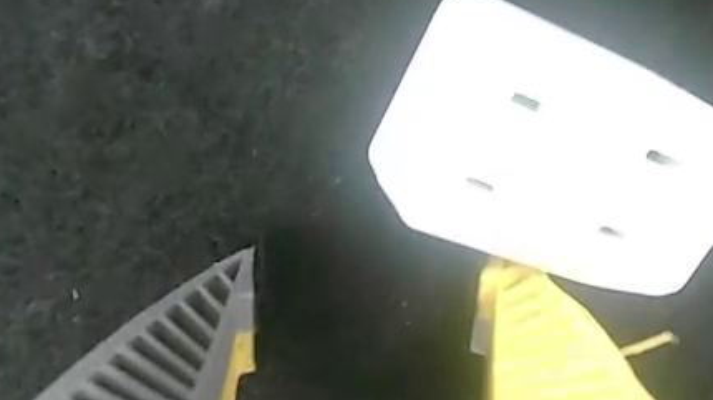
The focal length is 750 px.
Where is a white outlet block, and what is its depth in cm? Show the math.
Location: (529, 146)
Edge pixels: (519, 260), (618, 56)
Size in pixels = sqrt((618 - 519)^2 + (260 - 56)^2) = 227 px
True size ≈ 2.8 cm
Depth = focal length * true size / size in pixels = 750 * 2.8 / 227 = 9.3 cm
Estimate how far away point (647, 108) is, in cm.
9.1
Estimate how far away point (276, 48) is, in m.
0.105
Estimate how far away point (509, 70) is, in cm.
8.6
